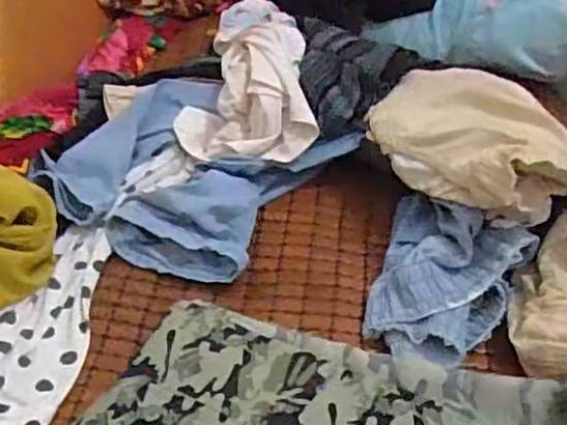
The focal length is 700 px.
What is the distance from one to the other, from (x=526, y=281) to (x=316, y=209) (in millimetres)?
221

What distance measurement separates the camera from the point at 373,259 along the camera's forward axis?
2.274ft

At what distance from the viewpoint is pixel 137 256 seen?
26.13 inches

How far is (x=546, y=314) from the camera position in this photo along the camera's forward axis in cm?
59.4

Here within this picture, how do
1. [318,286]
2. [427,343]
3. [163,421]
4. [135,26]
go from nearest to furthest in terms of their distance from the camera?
1. [163,421]
2. [427,343]
3. [318,286]
4. [135,26]

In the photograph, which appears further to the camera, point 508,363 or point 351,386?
point 508,363

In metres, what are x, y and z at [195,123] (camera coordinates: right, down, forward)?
(-0.098, -0.099, 0.779)

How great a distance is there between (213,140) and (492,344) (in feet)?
1.195

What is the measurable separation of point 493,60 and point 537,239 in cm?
45.3

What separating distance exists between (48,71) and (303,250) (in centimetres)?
41.7

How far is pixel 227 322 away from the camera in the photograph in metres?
0.604

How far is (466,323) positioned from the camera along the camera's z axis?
0.602 meters

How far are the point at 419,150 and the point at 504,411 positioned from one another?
24.2 cm

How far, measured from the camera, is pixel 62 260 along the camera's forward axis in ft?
2.165

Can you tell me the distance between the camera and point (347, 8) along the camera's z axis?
3.384 ft

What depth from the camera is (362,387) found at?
54.7cm

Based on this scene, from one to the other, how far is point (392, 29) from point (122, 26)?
38.5 cm

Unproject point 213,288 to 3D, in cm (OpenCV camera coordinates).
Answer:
(-6.7, 7.2, 66.0)

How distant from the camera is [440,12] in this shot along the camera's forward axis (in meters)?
0.995

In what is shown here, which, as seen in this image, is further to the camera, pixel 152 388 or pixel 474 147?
pixel 474 147

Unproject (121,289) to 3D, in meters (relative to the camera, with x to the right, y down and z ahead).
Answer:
(-0.152, 0.073, 0.658)

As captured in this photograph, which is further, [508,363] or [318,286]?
[318,286]

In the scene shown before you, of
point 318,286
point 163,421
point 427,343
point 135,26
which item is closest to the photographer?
point 163,421
